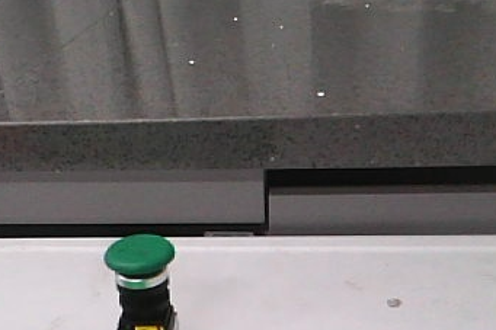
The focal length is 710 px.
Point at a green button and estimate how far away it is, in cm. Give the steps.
Location: (140, 255)
Edge pixels: (105, 255), (173, 255)
Span in pixels = 173 − 105 = 68 px
True span ≈ 3.7 cm
Distance = focal length × true span ÷ span in pixels = 710 × 3.7 ÷ 68 = 38.6 cm
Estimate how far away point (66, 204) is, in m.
0.574
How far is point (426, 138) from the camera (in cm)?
49.4
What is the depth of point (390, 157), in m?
0.505
